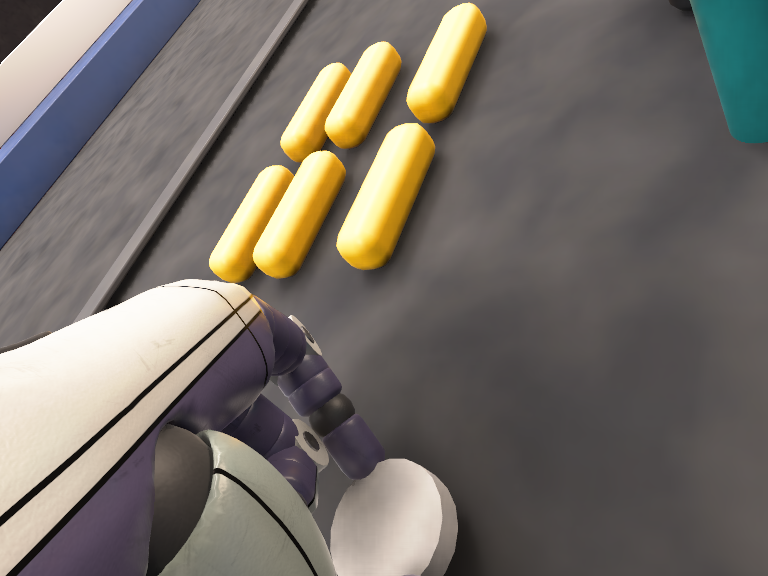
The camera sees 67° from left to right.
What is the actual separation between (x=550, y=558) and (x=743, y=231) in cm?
10.1

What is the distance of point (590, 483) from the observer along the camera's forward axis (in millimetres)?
142

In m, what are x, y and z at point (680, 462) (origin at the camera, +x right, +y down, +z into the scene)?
(0.068, 0.040, 0.133)

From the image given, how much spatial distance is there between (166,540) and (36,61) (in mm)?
1183

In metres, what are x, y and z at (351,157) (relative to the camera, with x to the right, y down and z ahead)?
(-0.018, -0.074, 0.324)

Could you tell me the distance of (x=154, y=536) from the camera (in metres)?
0.072

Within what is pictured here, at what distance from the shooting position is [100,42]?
1004 mm

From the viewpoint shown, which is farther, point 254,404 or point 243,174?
point 243,174

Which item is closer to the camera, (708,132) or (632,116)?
(708,132)

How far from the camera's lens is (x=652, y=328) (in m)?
0.156

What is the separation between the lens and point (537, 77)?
0.259 m

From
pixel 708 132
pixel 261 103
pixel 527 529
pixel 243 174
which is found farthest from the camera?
pixel 261 103

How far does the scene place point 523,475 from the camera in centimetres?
15.4

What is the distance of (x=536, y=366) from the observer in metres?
0.171

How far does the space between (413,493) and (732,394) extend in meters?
0.081

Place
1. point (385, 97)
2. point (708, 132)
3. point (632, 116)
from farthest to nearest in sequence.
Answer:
point (385, 97)
point (632, 116)
point (708, 132)

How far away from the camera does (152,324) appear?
94 mm

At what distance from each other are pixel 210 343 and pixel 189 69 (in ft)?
2.474

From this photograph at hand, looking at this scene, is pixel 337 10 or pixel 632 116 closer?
pixel 632 116

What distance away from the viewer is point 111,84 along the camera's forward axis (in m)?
0.944

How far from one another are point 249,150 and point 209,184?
4.2cm

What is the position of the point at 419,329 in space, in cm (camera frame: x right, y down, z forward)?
(1.3, 1.5, 21.0)

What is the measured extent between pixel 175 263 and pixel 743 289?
337 millimetres
